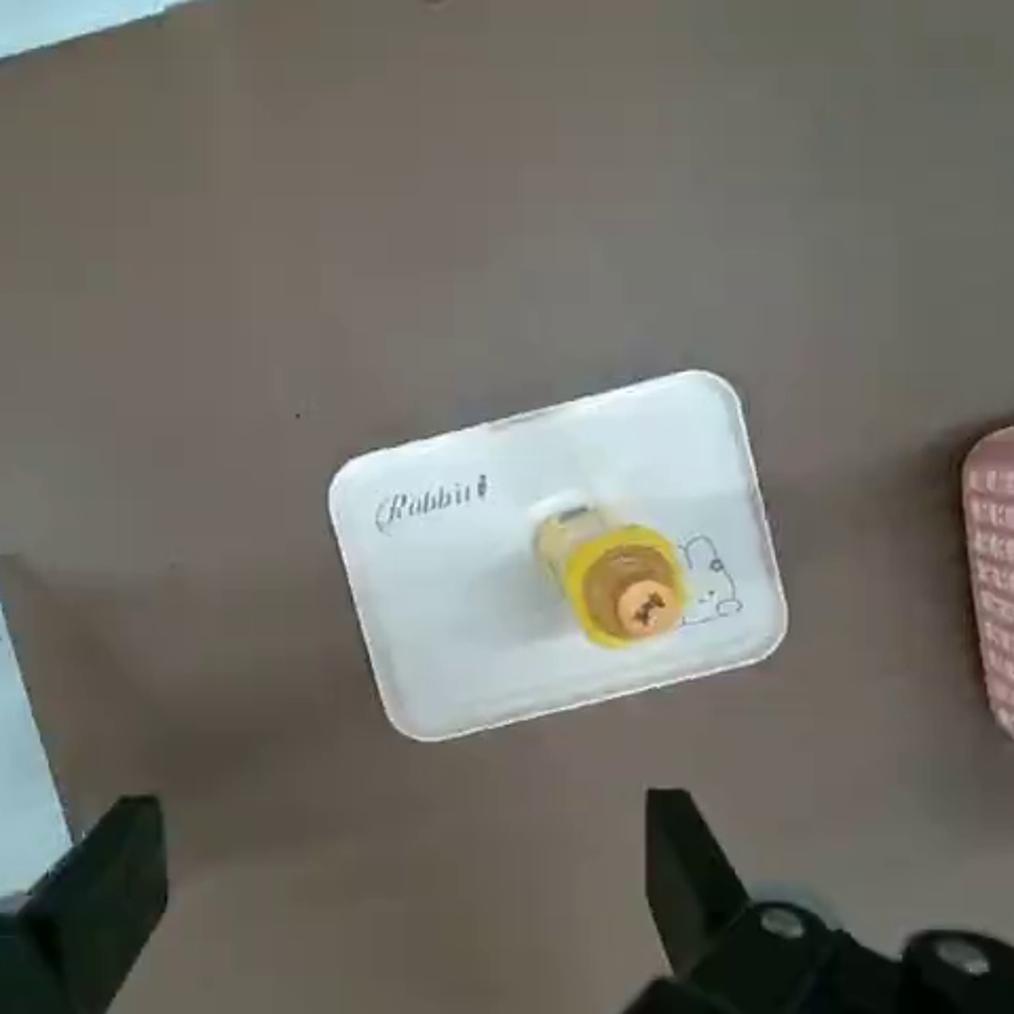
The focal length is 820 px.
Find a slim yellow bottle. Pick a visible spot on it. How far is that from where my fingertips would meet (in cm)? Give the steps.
Where the fingertips would meet: pixel (412, 797), depth ≈ 15.6 cm
Slim yellow bottle: pixel (620, 575), depth ≈ 41.3 cm
Ahead = object depth - fingertip depth = 41.3 - 15.6 = 25.7 cm
Right of the fingertips ≈ 9.1 cm
Down from the fingertips ≈ -2.2 cm
Distance = sqrt(ahead^2 + right^2 + down^2) = sqrt(25.7^2 + 9.1^2 + (-2.2)^2) = 27.4 cm
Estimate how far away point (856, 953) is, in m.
0.096
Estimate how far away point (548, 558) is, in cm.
55.5
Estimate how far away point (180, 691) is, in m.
0.625
